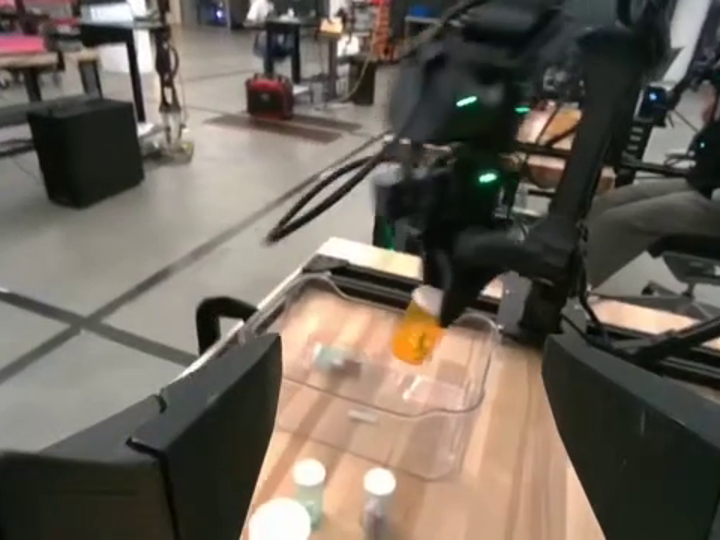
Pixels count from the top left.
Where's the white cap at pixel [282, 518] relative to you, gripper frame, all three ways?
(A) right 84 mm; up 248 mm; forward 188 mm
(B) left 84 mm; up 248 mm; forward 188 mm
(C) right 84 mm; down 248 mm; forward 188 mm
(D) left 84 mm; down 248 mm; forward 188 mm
D
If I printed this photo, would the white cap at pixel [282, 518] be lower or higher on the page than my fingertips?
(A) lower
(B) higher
A
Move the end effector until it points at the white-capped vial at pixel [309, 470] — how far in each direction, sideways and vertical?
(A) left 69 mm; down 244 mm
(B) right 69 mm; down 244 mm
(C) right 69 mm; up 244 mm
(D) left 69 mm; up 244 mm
A
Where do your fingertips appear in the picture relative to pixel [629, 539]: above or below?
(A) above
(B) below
A
